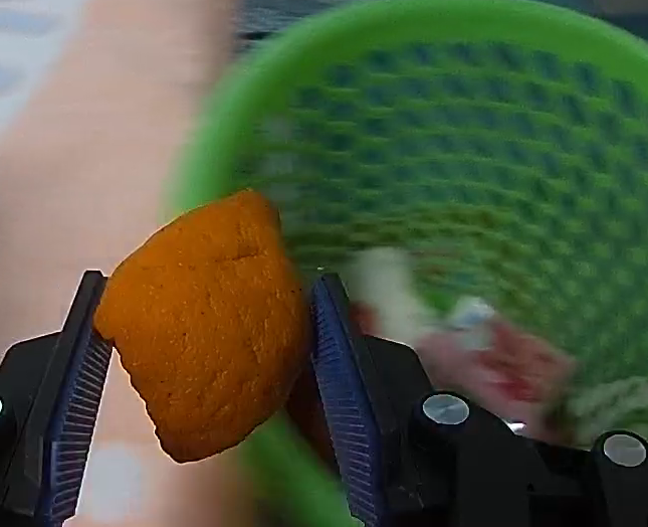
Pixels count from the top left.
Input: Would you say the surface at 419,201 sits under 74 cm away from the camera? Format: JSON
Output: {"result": true}
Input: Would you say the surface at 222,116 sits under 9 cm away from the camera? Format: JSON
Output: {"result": false}
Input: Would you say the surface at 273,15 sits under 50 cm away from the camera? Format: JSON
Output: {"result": false}
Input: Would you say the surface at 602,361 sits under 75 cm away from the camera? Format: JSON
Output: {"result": true}
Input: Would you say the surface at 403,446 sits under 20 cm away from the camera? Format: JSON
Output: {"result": true}
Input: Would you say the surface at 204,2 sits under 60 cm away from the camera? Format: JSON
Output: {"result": true}
